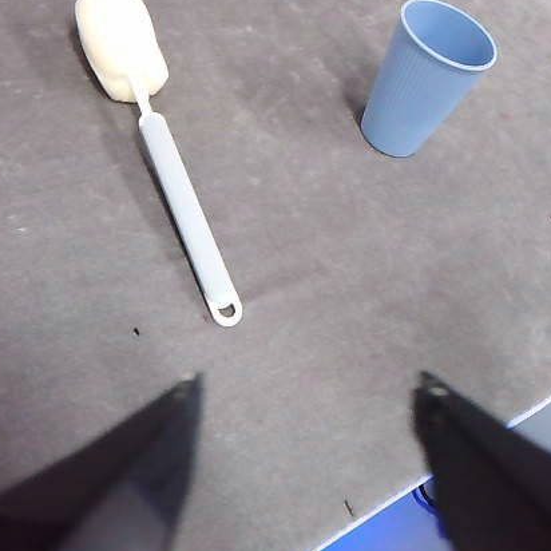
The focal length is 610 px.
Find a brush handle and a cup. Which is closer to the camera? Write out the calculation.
Brush handle: at (211, 273), depth ≈ 38.1 cm
Cup: at (428, 88), depth ≈ 45.3 cm
Depths: 38.1 < 45.3
Closer: brush handle
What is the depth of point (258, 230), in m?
0.43
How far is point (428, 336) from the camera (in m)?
0.43
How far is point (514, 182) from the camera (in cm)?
56.6
